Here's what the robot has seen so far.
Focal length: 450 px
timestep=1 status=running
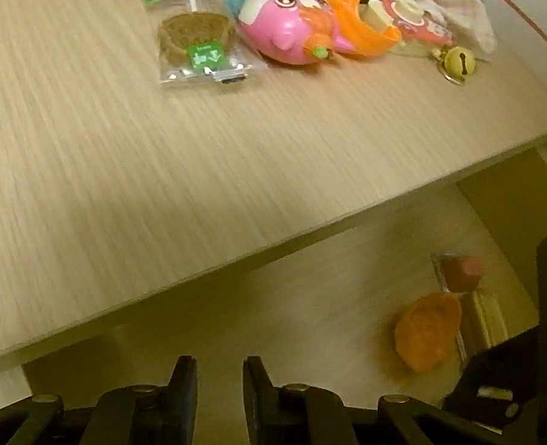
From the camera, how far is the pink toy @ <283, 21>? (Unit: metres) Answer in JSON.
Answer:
{"value_m": 0.178}
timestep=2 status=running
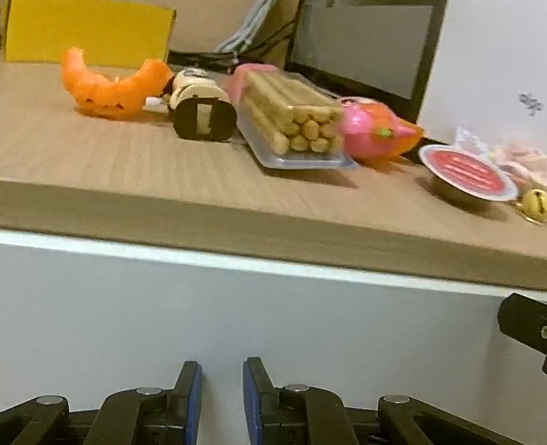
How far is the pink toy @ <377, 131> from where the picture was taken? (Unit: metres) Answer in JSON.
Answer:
{"value_m": 0.225}
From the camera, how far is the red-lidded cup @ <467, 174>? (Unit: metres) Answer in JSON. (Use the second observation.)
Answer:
{"value_m": 0.223}
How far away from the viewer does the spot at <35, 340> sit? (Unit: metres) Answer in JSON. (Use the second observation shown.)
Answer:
{"value_m": 0.139}
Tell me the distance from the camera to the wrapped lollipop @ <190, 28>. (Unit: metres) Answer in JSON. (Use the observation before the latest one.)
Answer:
{"value_m": 0.186}
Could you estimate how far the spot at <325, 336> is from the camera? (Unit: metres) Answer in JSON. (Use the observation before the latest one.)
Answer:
{"value_m": 0.271}
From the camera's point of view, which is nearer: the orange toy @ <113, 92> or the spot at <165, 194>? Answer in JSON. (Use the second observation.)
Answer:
{"value": "spot at <165, 194>"}
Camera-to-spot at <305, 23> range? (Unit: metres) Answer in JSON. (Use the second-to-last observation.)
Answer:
{"value_m": 0.178}
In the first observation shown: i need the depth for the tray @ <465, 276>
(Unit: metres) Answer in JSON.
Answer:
{"value_m": 0.340}
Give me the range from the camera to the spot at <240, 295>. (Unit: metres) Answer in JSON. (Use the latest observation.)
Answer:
{"value_m": 0.149}
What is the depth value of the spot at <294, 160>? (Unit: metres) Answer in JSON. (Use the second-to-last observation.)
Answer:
{"value_m": 0.173}
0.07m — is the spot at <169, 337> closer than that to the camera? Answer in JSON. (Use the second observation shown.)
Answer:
{"value": false}
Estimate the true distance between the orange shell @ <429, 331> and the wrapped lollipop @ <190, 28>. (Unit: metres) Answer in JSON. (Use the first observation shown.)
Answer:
{"value_m": 0.246}
